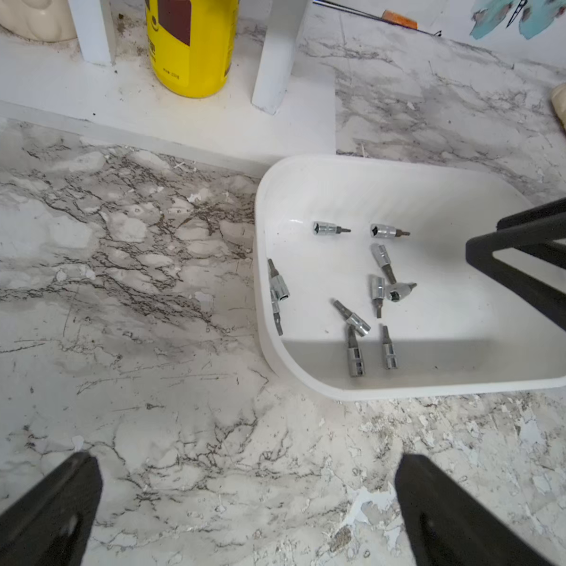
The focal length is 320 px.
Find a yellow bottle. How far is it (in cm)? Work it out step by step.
Location: (191, 44)
Opposite edges: (149, 49), (233, 49)
Apparent size = 233 - 149 = 84 px
True size ≈ 6.9 cm
Distance = focal length × true size / apparent size = 320 × 6.9 / 84 = 26.3 cm
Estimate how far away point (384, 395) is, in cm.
18.2
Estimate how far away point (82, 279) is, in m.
0.23
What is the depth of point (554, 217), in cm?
15.4
